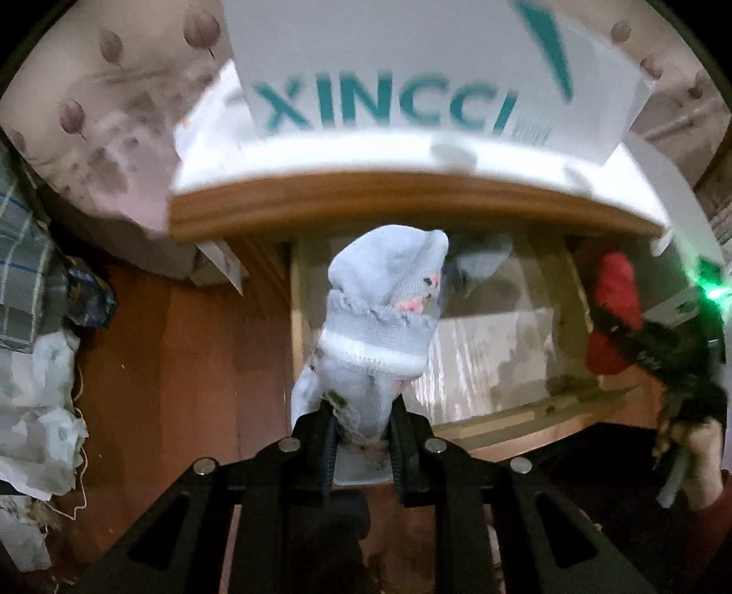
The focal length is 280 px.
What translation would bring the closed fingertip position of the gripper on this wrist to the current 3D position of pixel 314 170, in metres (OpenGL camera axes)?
(-0.026, 0.111, -0.004)

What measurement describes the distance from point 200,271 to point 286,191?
54.6 centimetres

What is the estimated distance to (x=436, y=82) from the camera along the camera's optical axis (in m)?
0.115

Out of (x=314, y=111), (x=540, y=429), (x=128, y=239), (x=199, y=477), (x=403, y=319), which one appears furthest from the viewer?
(x=128, y=239)

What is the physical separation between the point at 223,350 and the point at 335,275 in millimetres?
600

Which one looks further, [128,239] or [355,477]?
[128,239]

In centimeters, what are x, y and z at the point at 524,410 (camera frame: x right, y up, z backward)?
(18.7, -11.1, -27.5)

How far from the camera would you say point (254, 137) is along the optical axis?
0.144 meters

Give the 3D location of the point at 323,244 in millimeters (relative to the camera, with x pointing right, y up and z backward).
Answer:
(-53, 95, -371)

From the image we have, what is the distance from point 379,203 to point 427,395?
0.786 ft

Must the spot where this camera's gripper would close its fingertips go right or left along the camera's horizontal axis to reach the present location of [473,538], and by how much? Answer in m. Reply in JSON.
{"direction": "right", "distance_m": 0.024}

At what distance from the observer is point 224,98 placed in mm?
167

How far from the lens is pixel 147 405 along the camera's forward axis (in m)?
0.554

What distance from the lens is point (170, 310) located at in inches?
24.70

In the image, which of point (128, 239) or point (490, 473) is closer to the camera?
point (490, 473)

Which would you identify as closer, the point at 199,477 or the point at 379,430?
the point at 199,477

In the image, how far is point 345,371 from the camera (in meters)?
0.094

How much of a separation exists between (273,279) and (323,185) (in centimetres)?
17.2

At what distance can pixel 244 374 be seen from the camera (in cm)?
58.6

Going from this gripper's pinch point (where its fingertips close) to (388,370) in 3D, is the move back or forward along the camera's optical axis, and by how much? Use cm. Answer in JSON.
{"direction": "back", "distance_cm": 3.8}

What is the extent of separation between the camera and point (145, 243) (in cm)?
46.5

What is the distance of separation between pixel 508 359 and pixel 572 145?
0.266 meters

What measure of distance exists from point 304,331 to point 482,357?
0.218 metres

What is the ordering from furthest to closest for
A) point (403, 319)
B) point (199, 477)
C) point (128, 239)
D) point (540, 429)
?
point (128, 239) > point (540, 429) > point (403, 319) > point (199, 477)

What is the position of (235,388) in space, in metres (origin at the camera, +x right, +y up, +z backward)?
(-0.286, -0.167, -0.577)

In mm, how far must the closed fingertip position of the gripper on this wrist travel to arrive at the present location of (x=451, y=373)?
223

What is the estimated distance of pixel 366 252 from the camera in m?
0.105
